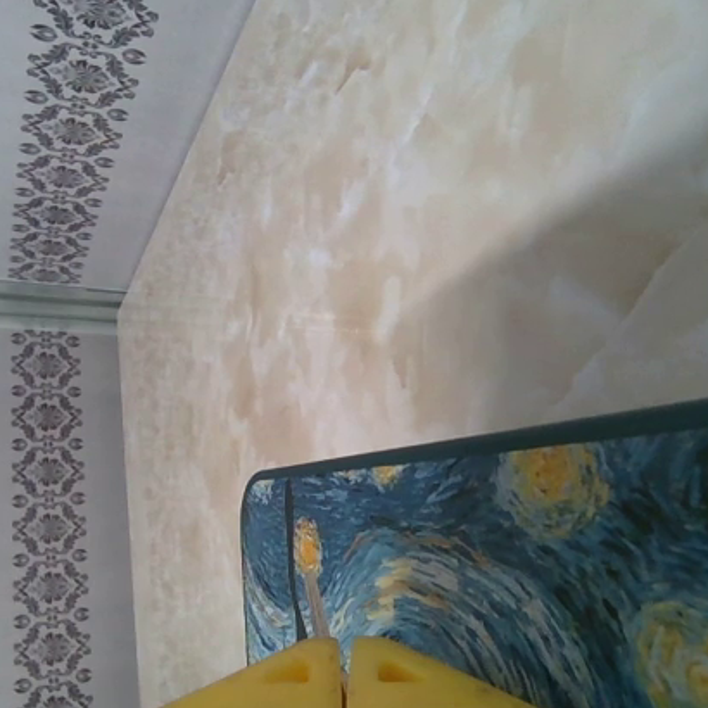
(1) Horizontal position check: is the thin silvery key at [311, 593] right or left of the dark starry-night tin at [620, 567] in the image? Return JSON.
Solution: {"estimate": "left"}
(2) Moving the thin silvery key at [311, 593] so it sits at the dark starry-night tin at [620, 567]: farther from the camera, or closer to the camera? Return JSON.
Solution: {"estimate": "closer"}
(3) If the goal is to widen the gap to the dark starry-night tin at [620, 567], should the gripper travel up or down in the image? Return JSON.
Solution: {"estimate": "down"}
